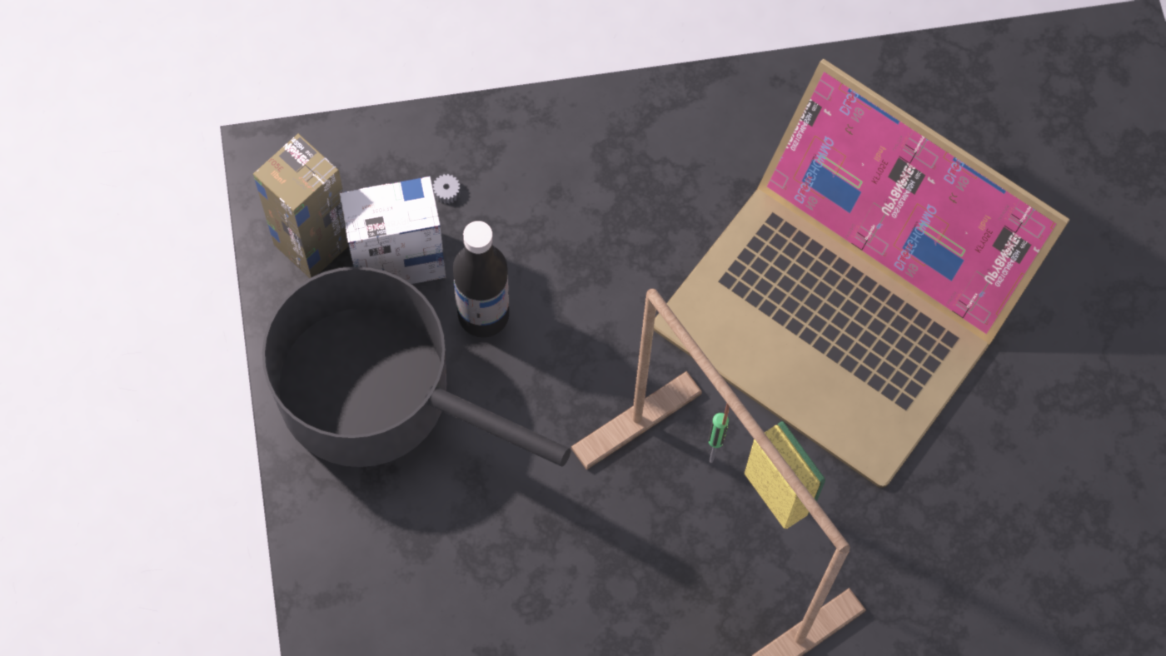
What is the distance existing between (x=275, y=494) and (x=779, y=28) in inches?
61.62

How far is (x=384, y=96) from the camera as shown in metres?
3.629

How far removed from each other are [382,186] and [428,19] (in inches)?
51.49

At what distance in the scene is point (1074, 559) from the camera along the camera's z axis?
2444 mm

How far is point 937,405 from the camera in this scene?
2494mm

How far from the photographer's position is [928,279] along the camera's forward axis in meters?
2.521

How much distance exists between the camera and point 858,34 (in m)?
3.685

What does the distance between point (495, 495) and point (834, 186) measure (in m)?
0.529

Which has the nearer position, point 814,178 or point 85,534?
point 814,178

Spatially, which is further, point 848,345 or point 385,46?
point 385,46

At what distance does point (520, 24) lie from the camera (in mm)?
3682

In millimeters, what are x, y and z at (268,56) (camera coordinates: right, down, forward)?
(-525, -454, 3653)

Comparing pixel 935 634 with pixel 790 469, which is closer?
pixel 790 469

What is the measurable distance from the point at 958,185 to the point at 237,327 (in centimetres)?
143.1

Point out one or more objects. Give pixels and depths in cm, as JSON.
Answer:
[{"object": "pot", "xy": [369, 371], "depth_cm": 250.6}, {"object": "screwdriver", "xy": [717, 433], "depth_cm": 218.1}]

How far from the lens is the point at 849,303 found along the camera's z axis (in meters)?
2.536

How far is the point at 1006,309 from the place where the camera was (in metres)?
2.485

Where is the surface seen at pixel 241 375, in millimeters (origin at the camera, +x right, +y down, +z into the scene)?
(-538, 75, 3450)
